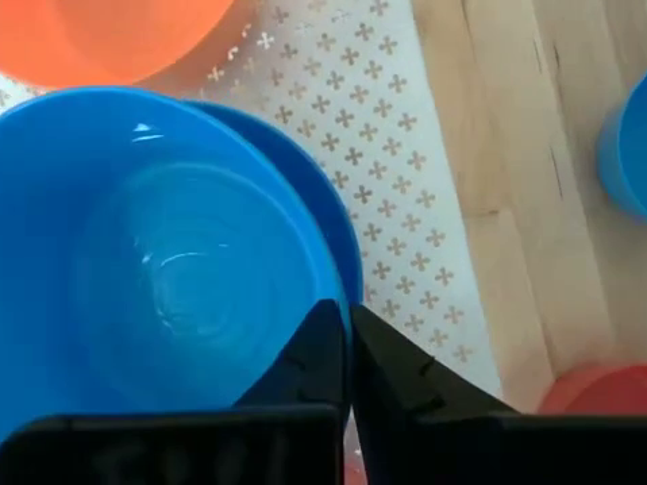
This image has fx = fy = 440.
Gripper needs to face the orange bowl located at (60, 43). What's the shift across and up/down? In inches, please. Answer in a sentence. Answer: Aiming the tool tip at the orange bowl located at (60, 43) without moving forward requires 4.2 inches to the left and 2.8 inches up.
Test item: indicate whether the small round red plastic bowl located at (612, 388) is located left or right of the gripper. Answer in a sentence. Answer: From the hand's current position, the small round red plastic bowl located at (612, 388) is to the right.
What vertical correction in the tool frame aligns the tool tip with the small round red plastic bowl located at (612, 388)? In inches, please. Answer in a sentence. Answer: In the wrist camera image, the vertical offset of the small round red plastic bowl located at (612, 388) from the gripper's pointing line is 5.3 inches down.
Could you tell me how far to the left or right the blue bowl located at (126, 270) is from the fingers? In inches, please. Answer in a sentence. Answer: I need to move sideways to line up with the blue bowl located at (126, 270), and the move is 2.8 inches to the left.
The small round red plastic bowl located at (612, 388) — how far ahead of the fingertips along the approach axis? In inches, please. Answer in a sentence. Answer: The fingertips would draw even with the small round red plastic bowl located at (612, 388) after a forward move of 5.8 inches.
Distance from the jaw tips to the orange bowl located at (60, 43) along the approach axis? In inches, please. Answer in a sentence. Answer: Counting only the direction the gripper points, the orange bowl located at (60, 43) is ahead of the jaw tips by 3.4 inches.
